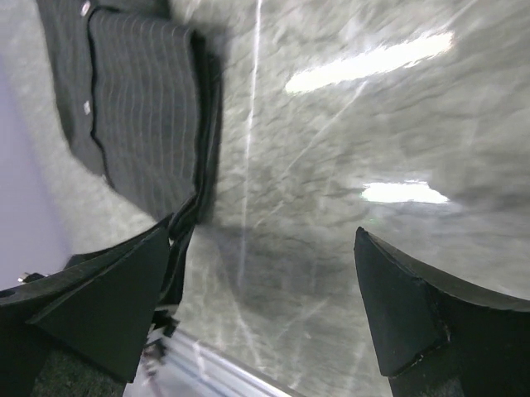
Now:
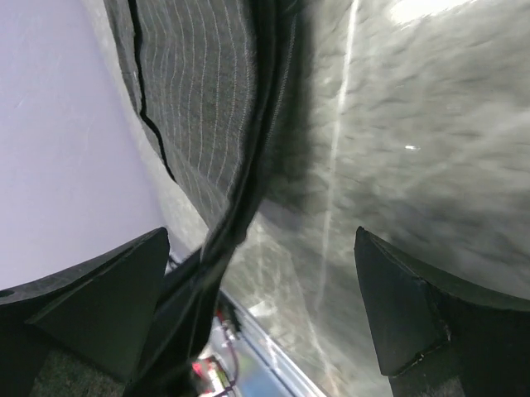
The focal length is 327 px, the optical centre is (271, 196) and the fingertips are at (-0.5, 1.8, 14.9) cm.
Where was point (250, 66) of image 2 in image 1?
[197, 103]
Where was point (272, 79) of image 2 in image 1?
[209, 114]
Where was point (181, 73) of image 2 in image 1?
[140, 106]
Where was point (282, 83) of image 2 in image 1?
[214, 116]
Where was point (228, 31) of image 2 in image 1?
[181, 82]
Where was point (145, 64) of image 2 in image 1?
[100, 97]
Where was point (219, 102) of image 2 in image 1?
[175, 124]
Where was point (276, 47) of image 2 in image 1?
[210, 97]
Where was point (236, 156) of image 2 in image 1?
[192, 156]
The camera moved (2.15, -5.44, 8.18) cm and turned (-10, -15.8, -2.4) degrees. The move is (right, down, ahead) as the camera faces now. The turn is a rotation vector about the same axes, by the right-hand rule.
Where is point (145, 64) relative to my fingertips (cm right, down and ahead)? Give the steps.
Same point in image 1: (100, 97)
Lens distortion: small
Corrected for the turn = (100, 97) rotated by (10, 15.8, 2.4) degrees = (200, 39)
Shift in x = 200 - 145 = 55 px
Pixels from centre = 200 - 271 = -71 px
Depth = (focal length * move right - pixels from centre * move ahead) / shift = (327 * 2.15 - (-71) * 8.18) / 55 = (703.05 - (-580.78)) / 55 = 1283.83 / 55 = 23.3 cm
Right of the camera ~ -9.1 cm
Down from the camera ~ -9.6 cm
From the fingertips = (right, down, depth) - fingertips = (-9.1, -9.6, 23.3) - (-0.5, 1.8, 14.9) = (-8.6, -11.4, 8.4) cm
Between the fingers? no
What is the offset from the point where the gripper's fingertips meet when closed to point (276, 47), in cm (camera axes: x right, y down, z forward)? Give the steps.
Same point in image 1: (210, 97)
Lens distortion: small
Corrected for the turn = (210, 97) rotated by (10, 15.8, 2.4) degrees = (306, 31)
Shift in x = 306 - 276 = 30 px
Pixels from centre = 306 - 271 = 35 px
Depth = (focal length * move right - pixels from centre * move ahead) / shift = (327 * 2.15 - 35 * 8.18) / 30 = (703.05 - 286.3) / 30 = 416.75 / 30 = 13.9 cm
Right of the camera = (x - centre x) * depth / focal length = (276 - 271) * 13.9 / 327 = 0.2 cm
Down from the camera = (y - centre y) * depth / focal length = (47 - 196) * 13.9 / 327 = -6.3 cm
From the fingertips = (right, down, depth) - fingertips = (0.2, -6.3, 13.9) - (-0.5, 1.8, 14.9) = (0.7, -8.1, -1.0) cm
Between the fingers? no
